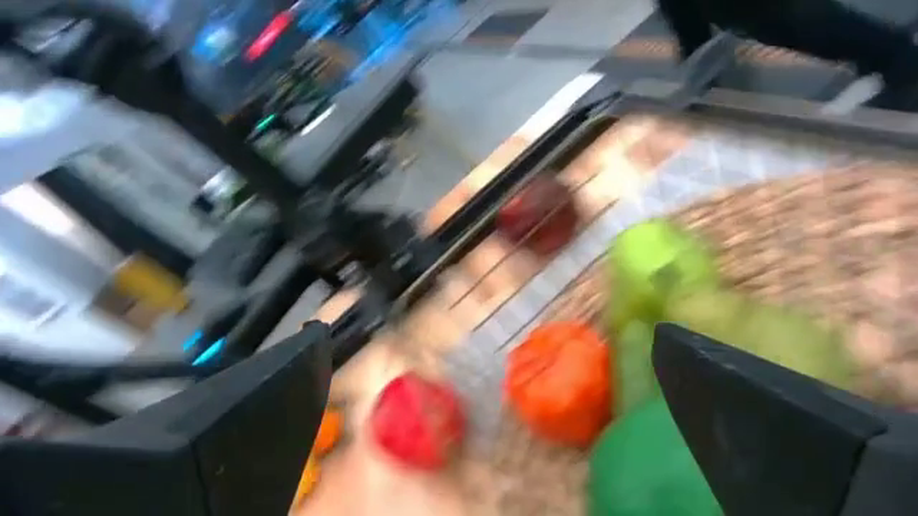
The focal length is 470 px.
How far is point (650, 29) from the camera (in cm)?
261.7
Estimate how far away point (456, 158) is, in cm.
298.7
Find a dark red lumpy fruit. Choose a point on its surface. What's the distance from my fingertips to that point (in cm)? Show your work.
Where the fingertips would meet: pixel (500, 341), depth ≈ 10.9 cm
Dark red lumpy fruit: pixel (540, 217), depth ≈ 45.2 cm
Forward = object depth - fingertip depth = 45.2 - 10.9 = 34.3 cm
Right of the fingertips ≈ 7.2 cm
Down from the fingertips ≈ -6.3 cm
Total distance = √(forward² + right² + down²) = √(34.3² + 7.2² + (-6.3)²) = 35.6 cm
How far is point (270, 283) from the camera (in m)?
0.804
